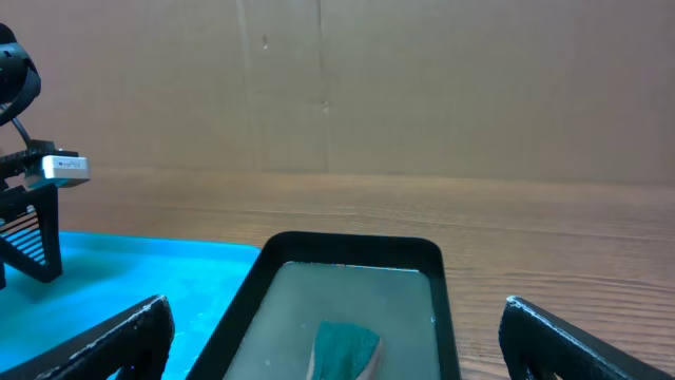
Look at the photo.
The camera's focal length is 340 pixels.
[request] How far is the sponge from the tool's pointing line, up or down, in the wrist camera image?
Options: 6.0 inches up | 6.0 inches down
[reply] 6.0 inches down
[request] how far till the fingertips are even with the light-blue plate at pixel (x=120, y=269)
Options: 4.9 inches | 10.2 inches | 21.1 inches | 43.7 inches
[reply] 10.2 inches
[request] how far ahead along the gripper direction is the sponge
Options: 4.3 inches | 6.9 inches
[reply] 4.3 inches
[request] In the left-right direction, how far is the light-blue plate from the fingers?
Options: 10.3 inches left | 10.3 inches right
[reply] 10.3 inches left
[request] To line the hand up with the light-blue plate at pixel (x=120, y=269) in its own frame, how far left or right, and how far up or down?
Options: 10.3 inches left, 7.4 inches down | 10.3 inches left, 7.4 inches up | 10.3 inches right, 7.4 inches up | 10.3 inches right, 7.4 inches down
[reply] 10.3 inches left, 7.4 inches down
